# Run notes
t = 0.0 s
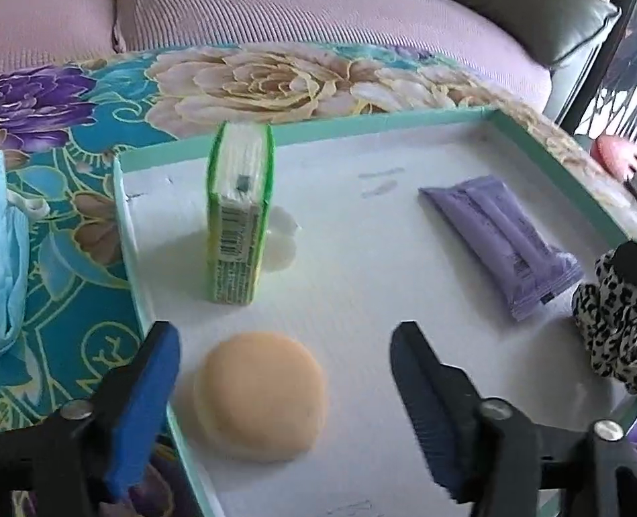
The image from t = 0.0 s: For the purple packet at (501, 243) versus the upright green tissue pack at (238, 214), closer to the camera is the upright green tissue pack.
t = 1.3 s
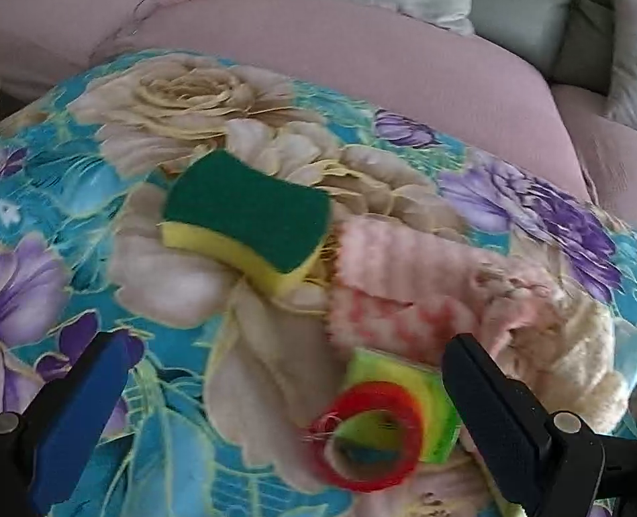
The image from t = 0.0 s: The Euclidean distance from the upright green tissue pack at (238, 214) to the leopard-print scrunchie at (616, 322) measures 196 mm.
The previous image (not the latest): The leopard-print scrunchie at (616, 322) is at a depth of 175 mm.
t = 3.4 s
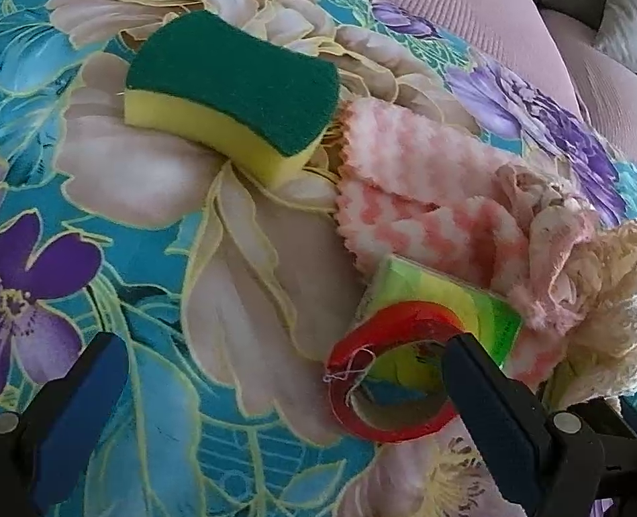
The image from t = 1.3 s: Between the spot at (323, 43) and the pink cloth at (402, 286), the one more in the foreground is the pink cloth at (402, 286).
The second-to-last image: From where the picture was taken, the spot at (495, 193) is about 364 mm away.
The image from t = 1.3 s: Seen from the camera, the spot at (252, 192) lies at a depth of 256 mm.
